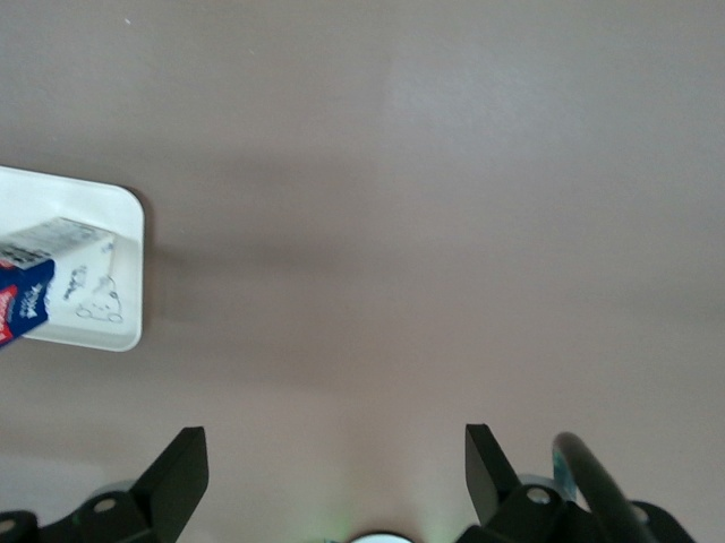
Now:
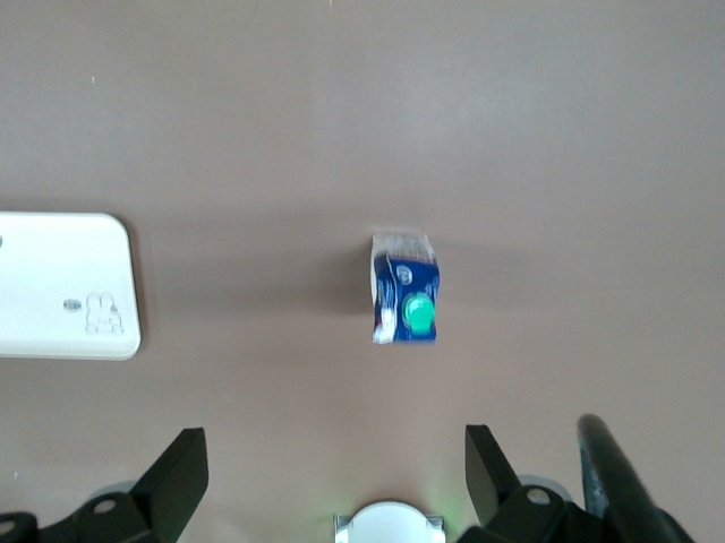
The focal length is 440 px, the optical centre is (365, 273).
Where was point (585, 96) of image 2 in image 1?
[688, 143]
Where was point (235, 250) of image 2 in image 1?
[266, 250]
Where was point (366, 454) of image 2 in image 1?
[372, 482]
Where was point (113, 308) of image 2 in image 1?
[113, 294]
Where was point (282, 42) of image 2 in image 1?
[366, 20]
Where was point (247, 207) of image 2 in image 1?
[290, 204]
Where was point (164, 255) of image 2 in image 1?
[183, 242]
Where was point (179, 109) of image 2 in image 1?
[228, 77]
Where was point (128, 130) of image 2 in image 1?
[162, 92]
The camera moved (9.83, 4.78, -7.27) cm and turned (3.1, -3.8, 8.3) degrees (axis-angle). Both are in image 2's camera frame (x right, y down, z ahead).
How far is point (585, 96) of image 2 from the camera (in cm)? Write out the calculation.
Match in image 1: (688, 143)
Lens distortion: small
Corrected for the turn = (688, 143) rotated by (-3.1, 3.8, -8.3) degrees = (707, 114)
Disparity in x = 707 - 585 = 122 px
Pixels from centre = 707 - 365 = 342 px
Depth = (focal length * move right - pixels from centre * move ahead) / disparity = (440 * 9.83 - 342 * (-7.27)) / 122 = (4325.2 - (-2486.34)) / 122 = 6811.54 / 122 = 55.8 cm
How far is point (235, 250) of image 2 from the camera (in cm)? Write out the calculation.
Match in image 1: (266, 250)
Lens distortion: small
Corrected for the turn = (266, 250) rotated by (-3.1, 3.8, -8.3) degrees = (296, 286)
Disparity in x = 296 - 235 = 61 px
Pixels from centre = 296 - 365 = -69 px
Depth = (focal length * move right - pixels from centre * move ahead) / disparity = (440 * 9.83 - (-69) * (-7.27)) / 61 = (4325.2 - 501.63) / 61 = 3823.57 / 61 = 62.7 cm
